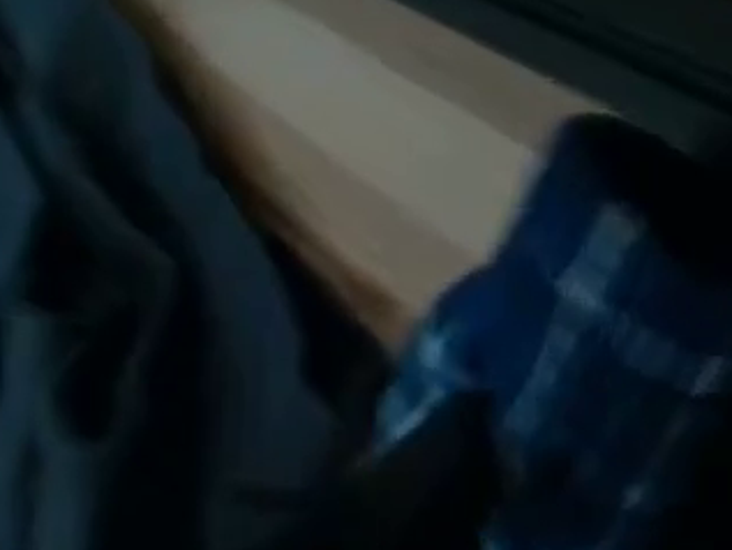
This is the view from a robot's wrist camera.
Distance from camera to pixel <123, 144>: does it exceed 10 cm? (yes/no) yes
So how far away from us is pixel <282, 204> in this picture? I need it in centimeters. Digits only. 20.6
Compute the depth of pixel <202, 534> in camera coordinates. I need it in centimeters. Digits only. 18.0
